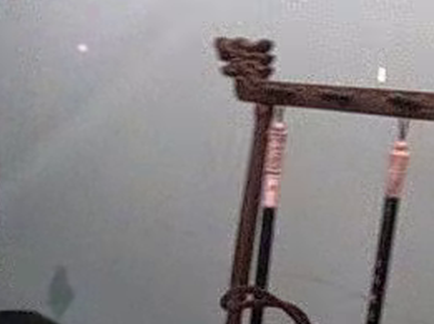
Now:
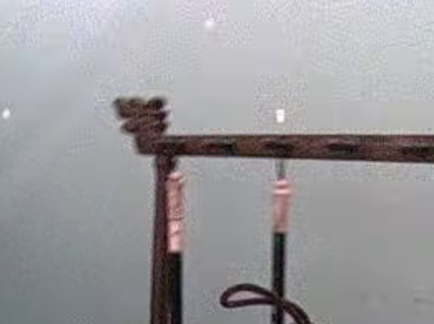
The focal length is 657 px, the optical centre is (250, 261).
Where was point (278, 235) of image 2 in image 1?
[390, 200]
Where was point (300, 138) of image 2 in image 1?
[430, 97]
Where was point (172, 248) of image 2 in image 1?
[265, 203]
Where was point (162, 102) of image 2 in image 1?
[269, 45]
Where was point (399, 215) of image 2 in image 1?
out of view
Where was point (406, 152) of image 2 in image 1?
out of view
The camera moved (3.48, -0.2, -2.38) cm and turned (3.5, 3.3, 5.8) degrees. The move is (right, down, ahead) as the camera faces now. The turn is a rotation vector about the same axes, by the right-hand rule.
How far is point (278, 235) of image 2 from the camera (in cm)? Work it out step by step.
In image 1: (390, 200)
Lens distortion: small
Corrected for the turn = (390, 200) rotated by (-3.5, -3.3, -5.8) degrees = (346, 229)
Disparity in x = 346 - 278 = 68 px
Pixels from centre = 346 - 250 = 96 px
Depth = (focal length · move right - pixels from centre · move ahead) / disparity = (657 · 3.48 - 96 · (-2.38)) / 68 = (2286.36 - (-228.48)) / 68 = 2514.84 / 68 = 37.0 cm
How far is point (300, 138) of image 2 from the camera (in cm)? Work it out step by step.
In image 1: (430, 97)
Lens distortion: small
Corrected for the turn = (430, 97) rotated by (-3.5, -3.3, -5.8) degrees = (373, 126)
Disparity in x = 373 - 300 = 73 px
Pixels from centre = 373 - 250 = 123 px
Depth = (focal length · move right - pixels from centre · move ahead) / disparity = (657 · 3.48 - 123 · (-2.38)) / 73 = (2286.36 - (-292.74)) / 73 = 2579.1 / 73 = 35.3 cm
